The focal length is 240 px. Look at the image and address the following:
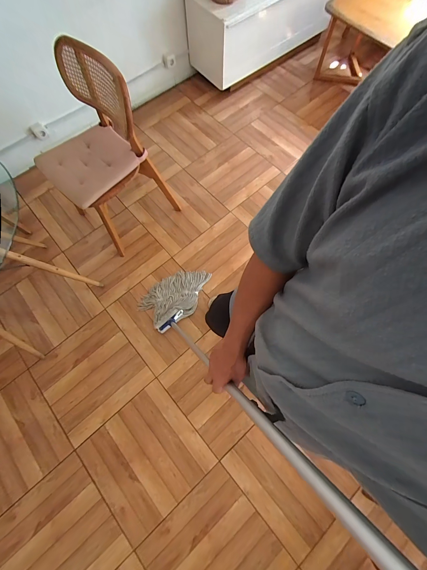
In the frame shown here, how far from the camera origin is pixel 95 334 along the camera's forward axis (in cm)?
136.8

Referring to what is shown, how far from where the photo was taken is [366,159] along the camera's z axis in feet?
0.548

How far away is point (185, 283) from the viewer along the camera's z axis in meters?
1.445

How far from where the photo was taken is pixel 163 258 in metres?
1.513

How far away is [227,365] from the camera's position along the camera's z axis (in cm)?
50.8

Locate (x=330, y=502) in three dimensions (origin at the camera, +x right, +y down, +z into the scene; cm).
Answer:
(11.8, 22.0, 24.6)

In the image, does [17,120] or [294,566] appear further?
[17,120]

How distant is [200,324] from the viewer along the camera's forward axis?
1.372 m

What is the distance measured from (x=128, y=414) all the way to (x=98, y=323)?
51.5 cm

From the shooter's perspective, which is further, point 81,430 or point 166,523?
point 81,430

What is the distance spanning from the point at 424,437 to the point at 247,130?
2.127 meters

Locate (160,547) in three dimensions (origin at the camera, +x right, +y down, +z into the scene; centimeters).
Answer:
(-23.1, 115.0, 106.8)

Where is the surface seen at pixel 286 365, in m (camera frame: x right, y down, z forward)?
(0.088, 0.096, 0.293)

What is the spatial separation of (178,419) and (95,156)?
4.447 feet

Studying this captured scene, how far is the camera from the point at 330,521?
3.545 feet

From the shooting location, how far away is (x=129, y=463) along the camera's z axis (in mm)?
1150

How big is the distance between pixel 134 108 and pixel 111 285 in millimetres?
1425

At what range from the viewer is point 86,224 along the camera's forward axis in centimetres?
157.9

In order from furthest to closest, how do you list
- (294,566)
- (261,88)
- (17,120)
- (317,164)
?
(261,88) → (17,120) → (294,566) → (317,164)

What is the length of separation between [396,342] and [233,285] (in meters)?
1.297

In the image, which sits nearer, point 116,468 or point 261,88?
point 116,468

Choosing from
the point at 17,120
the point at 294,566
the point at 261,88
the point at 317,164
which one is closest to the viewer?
the point at 317,164

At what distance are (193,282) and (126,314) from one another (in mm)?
425
